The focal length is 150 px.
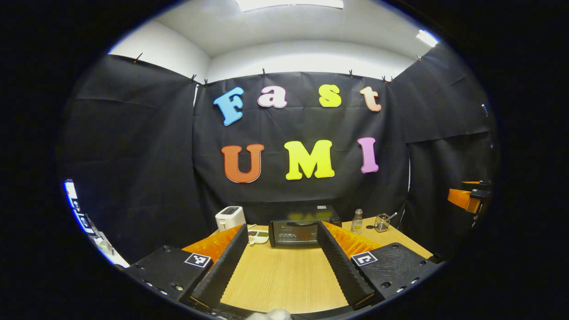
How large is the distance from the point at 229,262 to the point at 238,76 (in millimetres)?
1379

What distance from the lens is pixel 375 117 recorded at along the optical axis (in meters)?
0.90

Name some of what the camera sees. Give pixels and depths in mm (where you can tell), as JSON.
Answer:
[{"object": "wooden table", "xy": [285, 278]}, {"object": "glass jar", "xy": [382, 222]}, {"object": "white toaster", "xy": [230, 217], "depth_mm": 665}, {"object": "black electric oven", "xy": [297, 228], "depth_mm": 555}, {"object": "small clear bottle", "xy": [356, 221]}]

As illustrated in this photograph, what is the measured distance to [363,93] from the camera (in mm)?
908

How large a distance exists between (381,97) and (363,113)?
0.972ft

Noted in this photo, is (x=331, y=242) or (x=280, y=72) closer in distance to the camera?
(x=331, y=242)

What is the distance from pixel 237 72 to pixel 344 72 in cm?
94.4

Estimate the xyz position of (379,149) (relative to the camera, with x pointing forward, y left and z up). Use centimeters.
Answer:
(88.8, -68.9, 8.9)

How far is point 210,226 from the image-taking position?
92.3 cm

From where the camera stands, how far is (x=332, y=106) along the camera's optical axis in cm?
95.5

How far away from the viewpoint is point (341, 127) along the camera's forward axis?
936mm

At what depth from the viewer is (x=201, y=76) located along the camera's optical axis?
1.01 metres

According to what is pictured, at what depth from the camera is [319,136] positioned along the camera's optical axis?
3.119 feet

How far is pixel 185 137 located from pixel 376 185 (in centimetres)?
142.2

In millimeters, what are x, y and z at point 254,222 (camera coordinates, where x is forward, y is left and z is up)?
(906, 210, -491)

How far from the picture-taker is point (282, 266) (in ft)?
1.43

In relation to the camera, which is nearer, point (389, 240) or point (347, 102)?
point (389, 240)

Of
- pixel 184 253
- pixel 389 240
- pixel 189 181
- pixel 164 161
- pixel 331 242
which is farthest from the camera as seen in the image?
pixel 189 181
